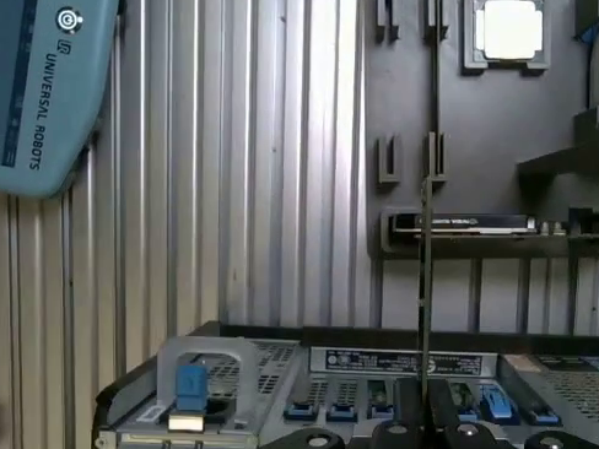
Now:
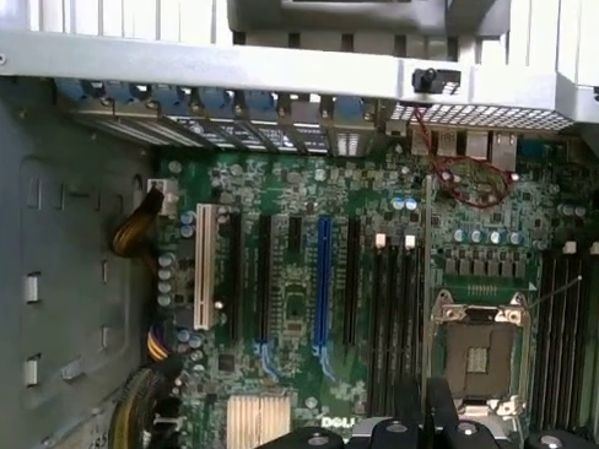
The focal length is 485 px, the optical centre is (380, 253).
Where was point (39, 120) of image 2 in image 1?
out of view
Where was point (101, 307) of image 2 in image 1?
out of view
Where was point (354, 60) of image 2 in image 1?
out of view
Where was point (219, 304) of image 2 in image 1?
out of view
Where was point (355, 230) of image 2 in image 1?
out of view
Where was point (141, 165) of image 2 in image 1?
hidden
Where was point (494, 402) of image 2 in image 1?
out of view
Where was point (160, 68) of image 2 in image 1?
out of view
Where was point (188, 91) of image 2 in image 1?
hidden
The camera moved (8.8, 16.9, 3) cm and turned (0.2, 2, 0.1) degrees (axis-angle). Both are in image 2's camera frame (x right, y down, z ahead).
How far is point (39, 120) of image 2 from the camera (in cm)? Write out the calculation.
Match in image 1: out of view, so can't triangulate
Depth by eye ≈ 21.4 cm
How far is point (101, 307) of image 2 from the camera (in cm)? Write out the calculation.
Match in image 1: out of view, so can't triangulate
Depth by eye ≈ 28.0 cm
